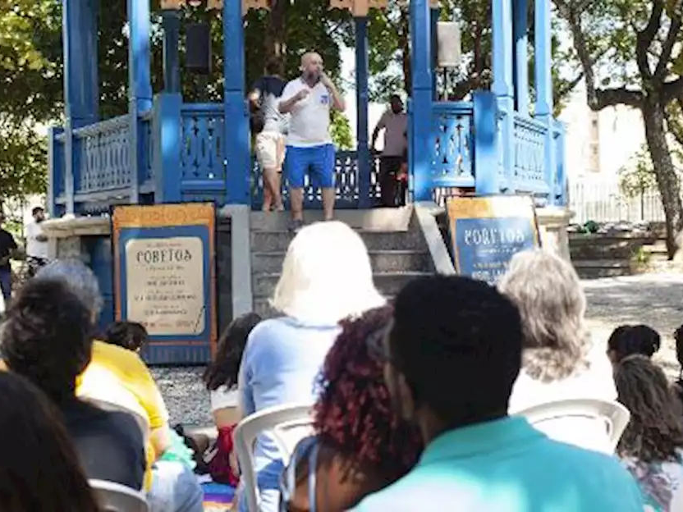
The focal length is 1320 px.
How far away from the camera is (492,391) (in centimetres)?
220

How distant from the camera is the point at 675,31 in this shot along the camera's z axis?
27572 mm

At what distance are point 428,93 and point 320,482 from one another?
9.18 metres

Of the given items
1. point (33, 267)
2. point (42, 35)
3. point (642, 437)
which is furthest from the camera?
point (42, 35)

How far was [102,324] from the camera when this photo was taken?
1133cm

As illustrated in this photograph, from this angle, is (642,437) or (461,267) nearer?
(642,437)

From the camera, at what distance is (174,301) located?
37.7 feet

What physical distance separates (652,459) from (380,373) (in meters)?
1.87

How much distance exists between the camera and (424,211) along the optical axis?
11.6 metres

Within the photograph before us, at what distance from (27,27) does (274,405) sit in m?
18.6

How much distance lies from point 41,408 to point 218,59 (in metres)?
21.9

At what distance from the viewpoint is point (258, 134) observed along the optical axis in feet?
39.6

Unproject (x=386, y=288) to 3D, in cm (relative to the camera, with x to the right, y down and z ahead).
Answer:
(38, 27, 1112)

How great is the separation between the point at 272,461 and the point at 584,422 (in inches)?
36.2

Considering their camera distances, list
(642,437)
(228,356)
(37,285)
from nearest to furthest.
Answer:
(37,285)
(642,437)
(228,356)

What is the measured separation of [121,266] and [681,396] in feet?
21.6

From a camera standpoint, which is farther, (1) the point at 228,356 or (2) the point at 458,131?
(2) the point at 458,131

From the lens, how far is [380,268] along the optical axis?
11390 mm

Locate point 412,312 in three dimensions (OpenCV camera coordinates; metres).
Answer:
(0.12, 0.10, 2.24)

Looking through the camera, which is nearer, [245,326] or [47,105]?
[245,326]

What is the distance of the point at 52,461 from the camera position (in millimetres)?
2101

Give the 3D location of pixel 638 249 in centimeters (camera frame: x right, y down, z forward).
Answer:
(689, -16, 3062)

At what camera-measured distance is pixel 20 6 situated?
21.4 meters
